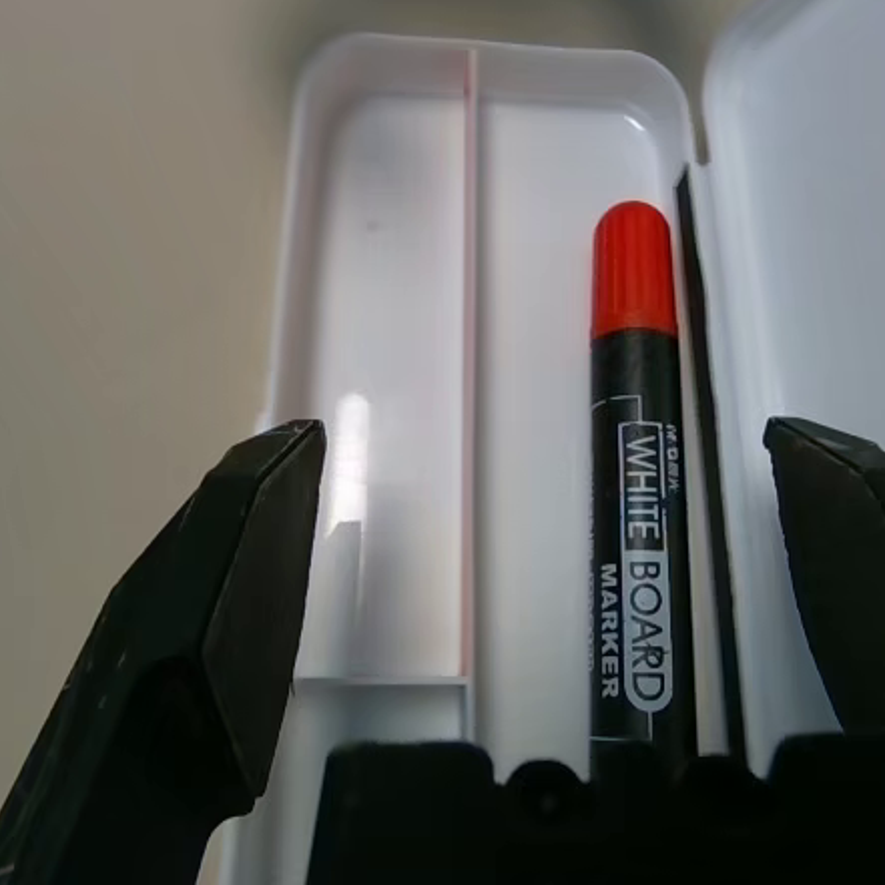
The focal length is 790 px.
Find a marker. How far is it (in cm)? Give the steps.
Position in the image: (641, 584)
Edge pixels: (593, 486), (683, 486)
Apparent span = 683 - 593 = 90 px
Real span ≈ 1.6 cm
Depth = focal length * real span / apparent span = 790 * 1.6 / 90 = 14.0 cm
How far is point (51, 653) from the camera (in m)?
0.141
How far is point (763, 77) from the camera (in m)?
0.177
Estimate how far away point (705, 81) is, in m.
0.195
